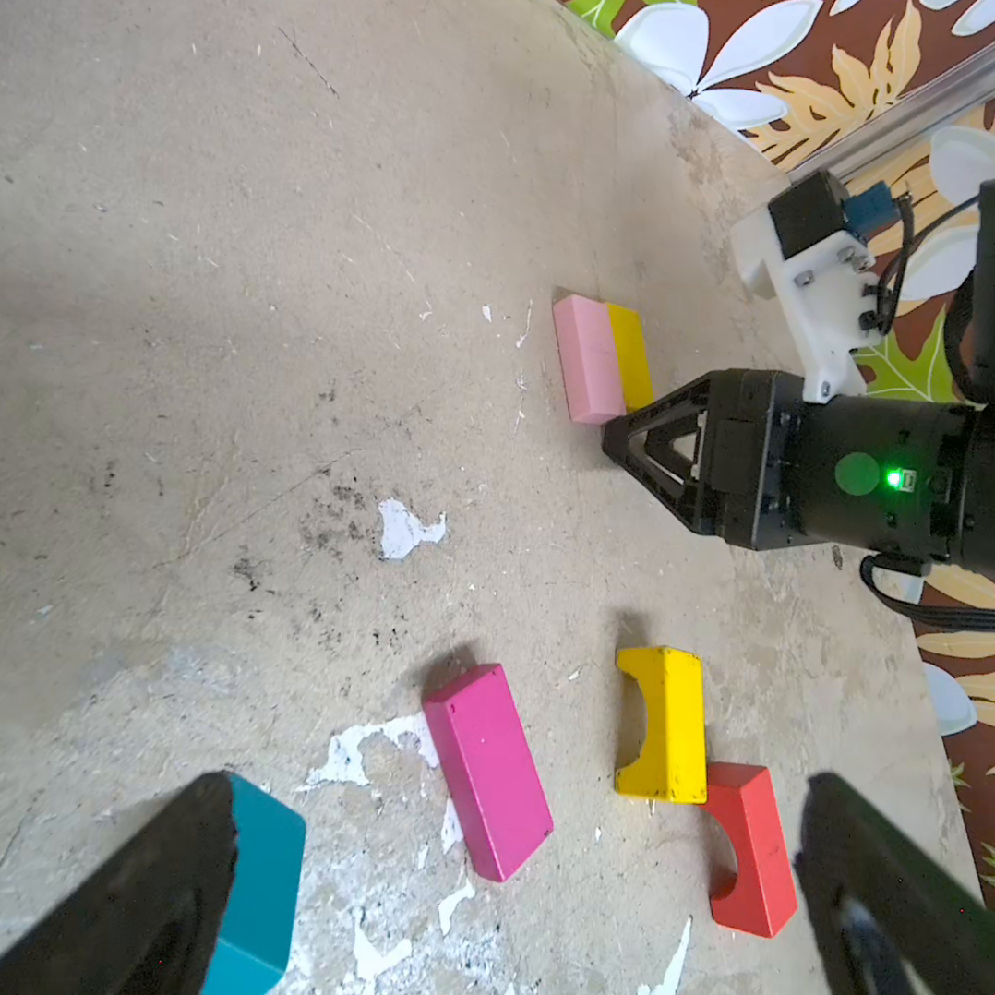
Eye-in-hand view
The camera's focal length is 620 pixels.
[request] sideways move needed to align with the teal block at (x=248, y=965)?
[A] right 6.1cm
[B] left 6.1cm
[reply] B
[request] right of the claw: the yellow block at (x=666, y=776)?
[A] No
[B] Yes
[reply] B
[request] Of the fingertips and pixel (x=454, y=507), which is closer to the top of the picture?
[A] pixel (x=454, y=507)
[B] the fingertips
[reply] A
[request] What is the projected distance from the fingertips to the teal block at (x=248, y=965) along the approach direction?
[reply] 1.9cm
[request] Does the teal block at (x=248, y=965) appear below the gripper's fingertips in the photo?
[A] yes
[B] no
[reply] A
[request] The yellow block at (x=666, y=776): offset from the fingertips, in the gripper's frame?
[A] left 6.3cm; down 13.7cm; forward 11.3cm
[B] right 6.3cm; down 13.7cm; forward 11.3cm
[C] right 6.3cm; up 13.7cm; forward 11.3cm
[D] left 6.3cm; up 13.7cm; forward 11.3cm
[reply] B
